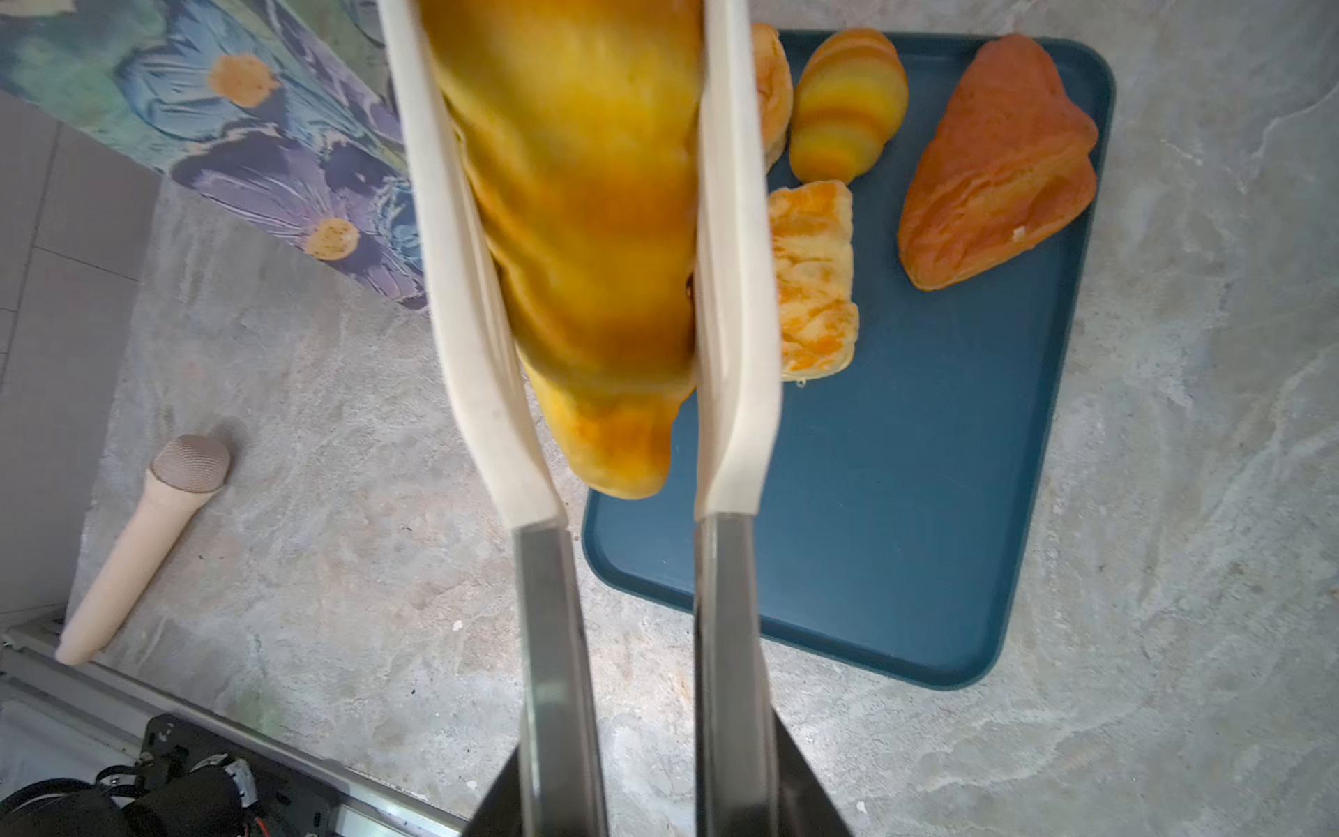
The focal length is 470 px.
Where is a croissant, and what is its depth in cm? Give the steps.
Location: (1006, 178)
Opposite edges: (945, 114), (1032, 246)
Apparent size = sqrt((1032 - 945)^2 + (246 - 114)^2) = 158 px
Real size: about 8.9 cm
Depth = focal length * real size / apparent size = 470 * 8.9 / 158 = 26.5 cm
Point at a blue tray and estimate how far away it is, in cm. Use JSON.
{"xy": [899, 492], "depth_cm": 30.0}
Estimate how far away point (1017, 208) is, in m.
0.272
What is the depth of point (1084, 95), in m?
0.290
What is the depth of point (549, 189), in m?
0.079
